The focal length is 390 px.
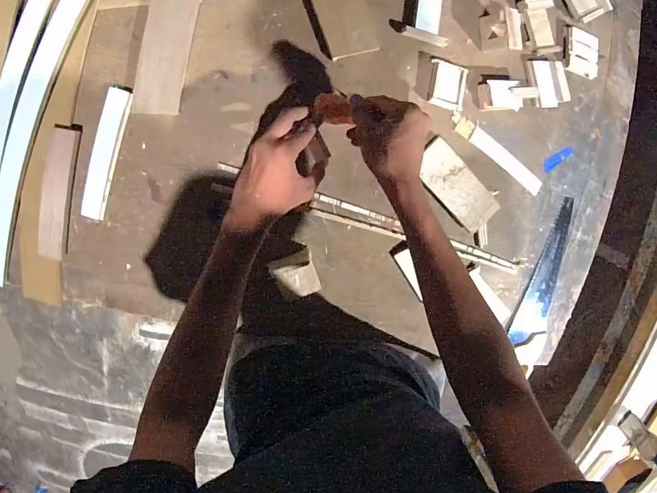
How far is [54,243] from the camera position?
0.491m

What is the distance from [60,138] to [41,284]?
0.244m

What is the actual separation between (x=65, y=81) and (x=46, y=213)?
201mm

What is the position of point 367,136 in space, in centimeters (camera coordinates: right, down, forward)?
(4.3, -12.1, 41.6)

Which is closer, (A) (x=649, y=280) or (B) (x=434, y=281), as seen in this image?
(B) (x=434, y=281)

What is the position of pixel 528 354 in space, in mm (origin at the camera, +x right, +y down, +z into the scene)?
(390, 205, 662)

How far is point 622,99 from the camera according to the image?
1.824ft

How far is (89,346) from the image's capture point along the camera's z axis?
4.154 feet

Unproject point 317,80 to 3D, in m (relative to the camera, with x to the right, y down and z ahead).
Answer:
(-0.015, -0.231, 0.506)

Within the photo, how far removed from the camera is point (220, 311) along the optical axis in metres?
0.408

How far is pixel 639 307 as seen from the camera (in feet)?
2.861

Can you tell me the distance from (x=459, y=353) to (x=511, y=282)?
12.74 inches

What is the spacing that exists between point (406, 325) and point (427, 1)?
0.511m

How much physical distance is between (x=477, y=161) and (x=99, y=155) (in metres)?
0.566

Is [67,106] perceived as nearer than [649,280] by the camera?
Yes

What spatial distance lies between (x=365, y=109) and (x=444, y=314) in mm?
240

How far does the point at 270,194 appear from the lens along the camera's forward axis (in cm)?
42.4

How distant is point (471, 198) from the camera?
1.845 ft

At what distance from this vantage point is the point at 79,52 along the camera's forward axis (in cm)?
42.3

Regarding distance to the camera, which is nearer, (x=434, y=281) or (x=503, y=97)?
(x=434, y=281)

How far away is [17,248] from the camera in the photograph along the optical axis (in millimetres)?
488
